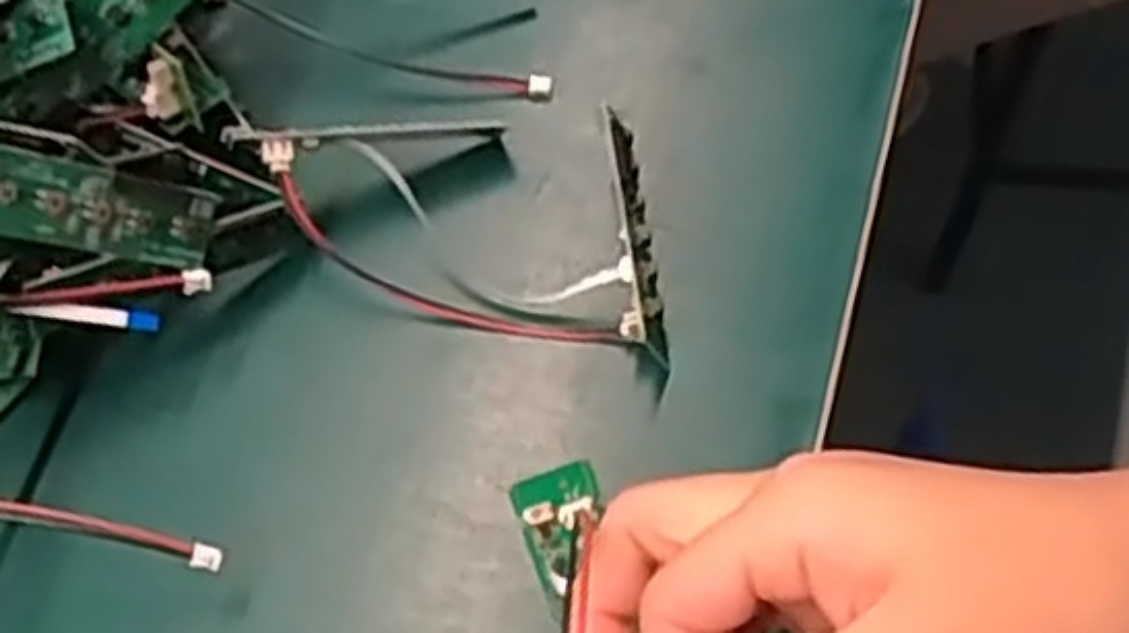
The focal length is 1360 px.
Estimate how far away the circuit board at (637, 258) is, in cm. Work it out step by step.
Edge pixels: (619, 114), (648, 365)
Real span ≈ 7.6 cm
Apparent span = √((648 − 619)² + (365 − 114)²) = 253 px
Depth = focal length × real span ÷ apparent span = 1360 × 7.6 ÷ 253 = 40.9 cm
